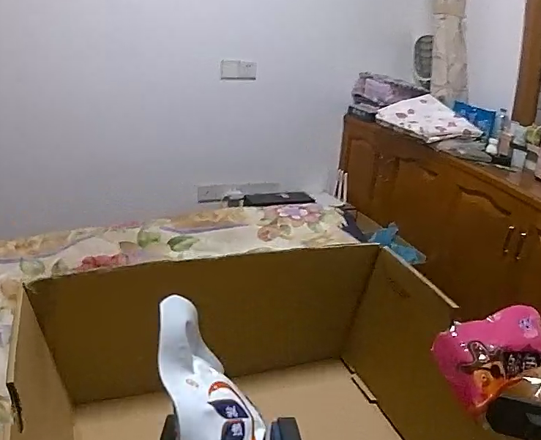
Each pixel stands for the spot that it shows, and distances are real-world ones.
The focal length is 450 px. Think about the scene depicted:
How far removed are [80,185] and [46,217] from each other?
0.709 ft

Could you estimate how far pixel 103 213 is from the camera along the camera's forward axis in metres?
1.990

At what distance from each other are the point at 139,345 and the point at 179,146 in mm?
1774

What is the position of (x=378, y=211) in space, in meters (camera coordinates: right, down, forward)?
(0.514, -0.053, 2.129)

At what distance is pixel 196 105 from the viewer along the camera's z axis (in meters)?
1.986

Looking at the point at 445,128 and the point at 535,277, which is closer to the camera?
the point at 535,277

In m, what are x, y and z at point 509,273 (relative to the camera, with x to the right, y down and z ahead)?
(0.840, 0.148, 1.414)

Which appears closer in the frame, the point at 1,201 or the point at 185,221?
the point at 185,221

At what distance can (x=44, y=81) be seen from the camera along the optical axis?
166.0cm

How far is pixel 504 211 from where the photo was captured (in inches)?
56.44

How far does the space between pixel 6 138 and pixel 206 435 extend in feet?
6.441

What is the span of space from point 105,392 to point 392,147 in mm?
1843

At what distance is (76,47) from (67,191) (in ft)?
2.129

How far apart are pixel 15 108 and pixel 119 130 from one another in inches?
18.76

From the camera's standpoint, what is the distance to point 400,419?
1.150 feet

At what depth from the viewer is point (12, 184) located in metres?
1.747

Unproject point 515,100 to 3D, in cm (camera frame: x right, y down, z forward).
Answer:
(107.2, -57.4, 173.6)

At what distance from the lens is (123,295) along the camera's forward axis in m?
0.321

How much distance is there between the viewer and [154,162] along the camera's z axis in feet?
6.594

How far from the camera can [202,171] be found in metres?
2.124

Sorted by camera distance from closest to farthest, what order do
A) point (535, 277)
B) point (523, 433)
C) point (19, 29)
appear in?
point (523, 433)
point (535, 277)
point (19, 29)

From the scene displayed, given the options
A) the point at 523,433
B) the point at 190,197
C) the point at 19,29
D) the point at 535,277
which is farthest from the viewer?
the point at 190,197

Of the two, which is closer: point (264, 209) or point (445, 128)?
point (264, 209)
